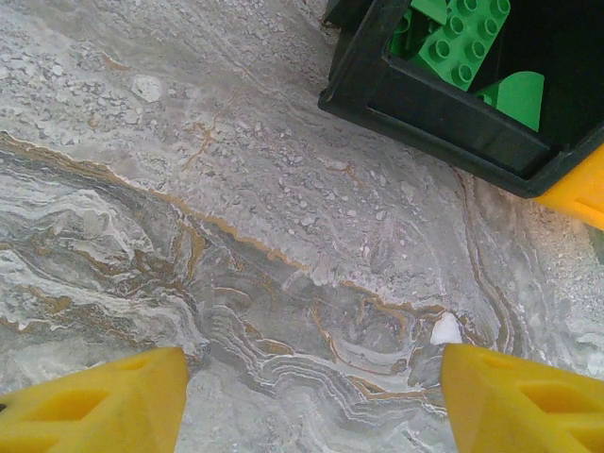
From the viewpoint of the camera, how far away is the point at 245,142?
0.509ft

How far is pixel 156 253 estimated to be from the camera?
139mm

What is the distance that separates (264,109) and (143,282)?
0.086 meters

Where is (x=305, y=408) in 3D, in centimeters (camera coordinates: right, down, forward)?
(-0.1, 7.8, 15.9)

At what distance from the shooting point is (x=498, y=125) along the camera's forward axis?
0.154m

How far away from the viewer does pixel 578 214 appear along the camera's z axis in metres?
0.190

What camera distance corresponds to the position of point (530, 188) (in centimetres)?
17.3

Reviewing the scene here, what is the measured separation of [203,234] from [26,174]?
2.45 inches

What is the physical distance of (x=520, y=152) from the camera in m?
0.162

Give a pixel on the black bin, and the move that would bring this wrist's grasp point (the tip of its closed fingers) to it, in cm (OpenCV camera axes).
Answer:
(444, 123), offset (5.5, -7.8, 5.8)

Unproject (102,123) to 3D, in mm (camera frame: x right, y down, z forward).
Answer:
(-75, -38, 134)

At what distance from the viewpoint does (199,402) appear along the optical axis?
142 millimetres

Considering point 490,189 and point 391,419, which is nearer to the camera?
point 391,419

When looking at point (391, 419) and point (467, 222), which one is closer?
point (391, 419)

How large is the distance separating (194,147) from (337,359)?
110 mm

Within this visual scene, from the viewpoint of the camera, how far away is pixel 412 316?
0.184 m

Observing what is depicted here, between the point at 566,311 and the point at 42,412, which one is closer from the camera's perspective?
the point at 42,412

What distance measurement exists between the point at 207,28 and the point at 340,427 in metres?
0.181
